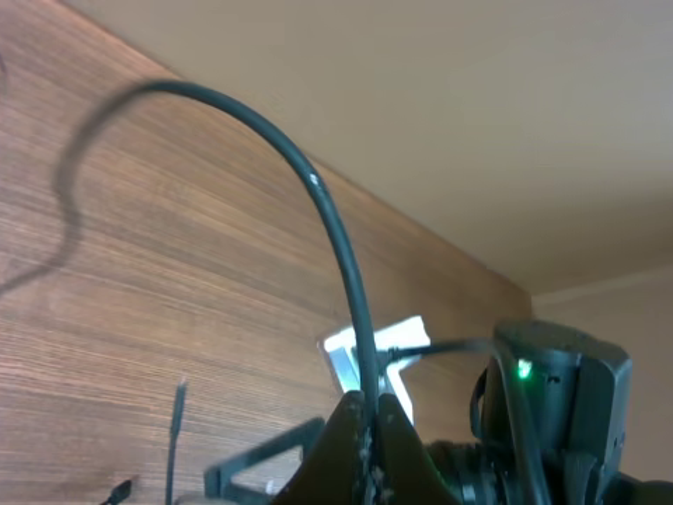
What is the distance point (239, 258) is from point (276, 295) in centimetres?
6.5

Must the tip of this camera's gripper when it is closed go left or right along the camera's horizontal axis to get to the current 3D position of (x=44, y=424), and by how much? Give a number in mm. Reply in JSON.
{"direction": "left", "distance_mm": 245}

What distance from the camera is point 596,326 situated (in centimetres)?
89.0

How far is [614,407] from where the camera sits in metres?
0.21

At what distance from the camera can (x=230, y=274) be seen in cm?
54.3

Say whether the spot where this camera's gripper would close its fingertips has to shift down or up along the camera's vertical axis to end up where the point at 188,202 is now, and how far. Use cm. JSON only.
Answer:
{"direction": "up", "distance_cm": 9.1}

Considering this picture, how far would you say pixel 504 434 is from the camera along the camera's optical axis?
23.5 centimetres

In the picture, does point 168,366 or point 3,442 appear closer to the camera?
point 3,442

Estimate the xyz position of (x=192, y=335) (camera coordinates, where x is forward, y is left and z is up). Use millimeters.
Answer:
(493, 150, -88)

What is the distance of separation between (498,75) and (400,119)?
13.7 cm

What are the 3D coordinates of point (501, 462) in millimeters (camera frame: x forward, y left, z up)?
(238, -89, -113)

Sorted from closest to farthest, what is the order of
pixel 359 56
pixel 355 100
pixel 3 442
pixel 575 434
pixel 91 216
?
pixel 575 434 → pixel 3 442 → pixel 91 216 → pixel 359 56 → pixel 355 100

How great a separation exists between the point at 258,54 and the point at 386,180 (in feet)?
0.89

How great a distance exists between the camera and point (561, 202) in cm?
71.3

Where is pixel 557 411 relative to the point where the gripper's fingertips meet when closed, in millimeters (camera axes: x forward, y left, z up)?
(125, -104, -47)

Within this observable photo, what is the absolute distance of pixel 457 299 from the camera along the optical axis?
32.80 inches

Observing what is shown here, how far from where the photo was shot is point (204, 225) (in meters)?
0.54

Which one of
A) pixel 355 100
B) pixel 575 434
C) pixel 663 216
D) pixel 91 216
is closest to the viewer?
pixel 575 434

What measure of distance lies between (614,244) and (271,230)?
0.63 meters

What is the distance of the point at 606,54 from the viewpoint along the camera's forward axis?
18.77 inches

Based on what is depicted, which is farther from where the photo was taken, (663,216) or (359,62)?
(663,216)

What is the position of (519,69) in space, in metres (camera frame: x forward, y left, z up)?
(0.508, -0.212, 0.212)

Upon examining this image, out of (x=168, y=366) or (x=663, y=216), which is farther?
(x=663, y=216)

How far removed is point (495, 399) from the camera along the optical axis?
23.7 centimetres

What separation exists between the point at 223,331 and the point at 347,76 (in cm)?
33.2

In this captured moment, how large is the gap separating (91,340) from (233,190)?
238 mm

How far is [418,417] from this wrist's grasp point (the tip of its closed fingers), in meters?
0.63
